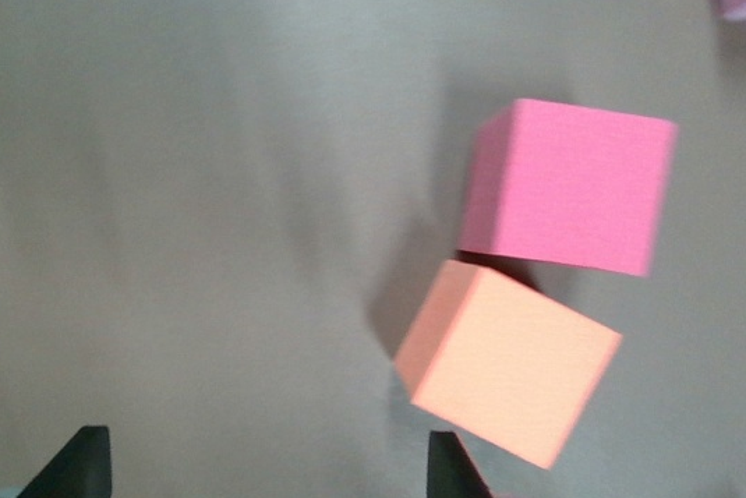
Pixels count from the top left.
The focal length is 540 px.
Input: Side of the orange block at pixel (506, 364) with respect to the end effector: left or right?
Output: Pretty sure it's right.
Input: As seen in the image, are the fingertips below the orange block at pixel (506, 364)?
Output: Yes.
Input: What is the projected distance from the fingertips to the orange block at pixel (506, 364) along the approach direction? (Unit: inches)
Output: That'd be 1.7in.
